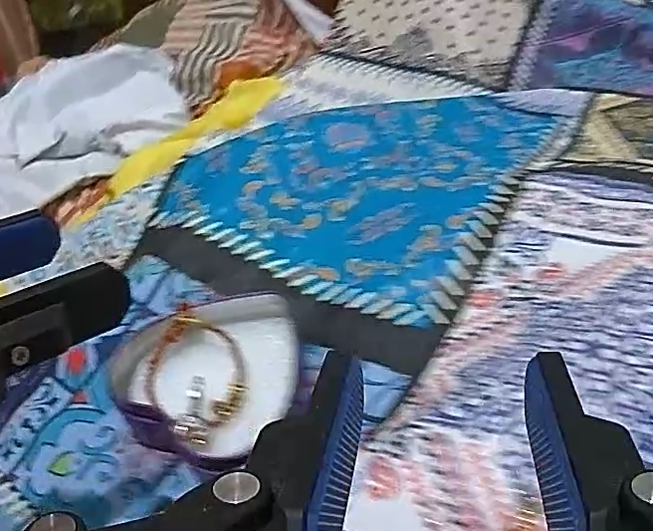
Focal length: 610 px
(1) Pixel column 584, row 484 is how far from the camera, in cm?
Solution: Its depth is about 7.8cm.
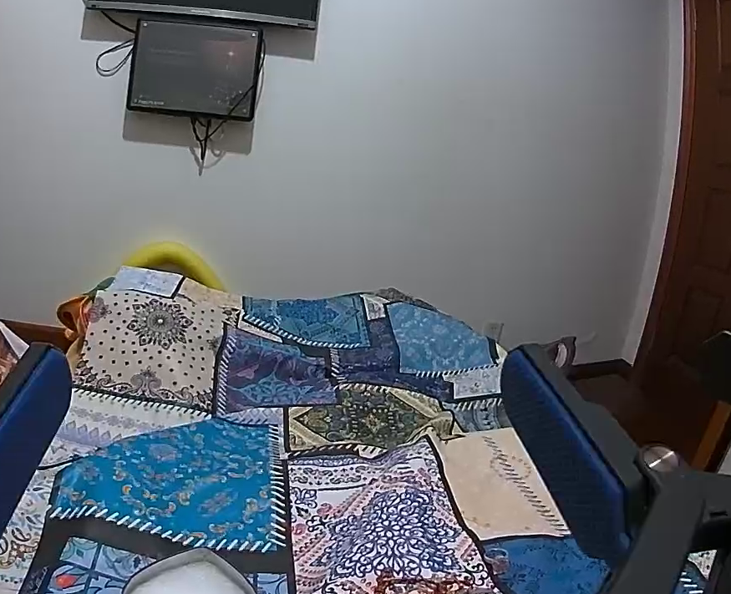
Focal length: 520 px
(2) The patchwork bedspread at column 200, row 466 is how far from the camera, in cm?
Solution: Its depth is about 50.9cm.
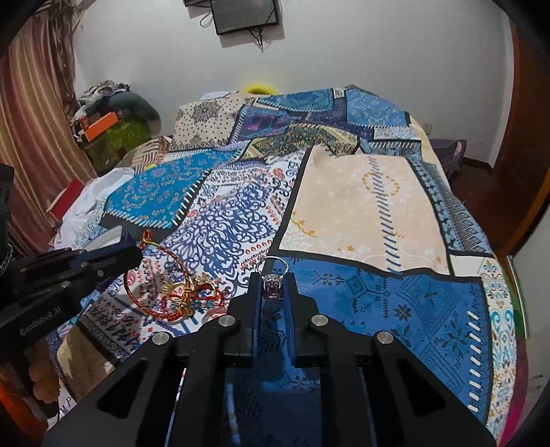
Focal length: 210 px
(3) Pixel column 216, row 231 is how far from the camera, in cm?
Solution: Its depth is about 19.0cm.
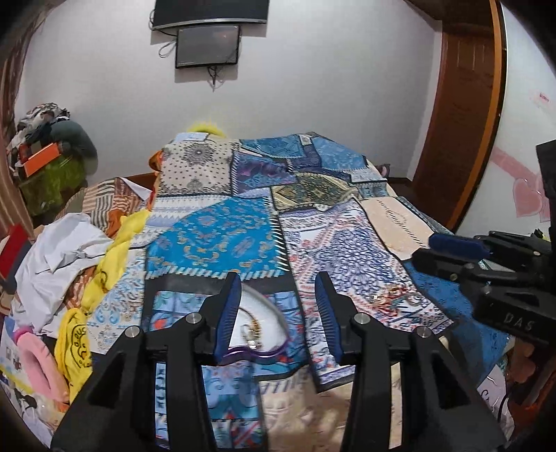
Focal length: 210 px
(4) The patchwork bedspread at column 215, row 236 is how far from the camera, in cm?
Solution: Its depth is about 34.7cm.
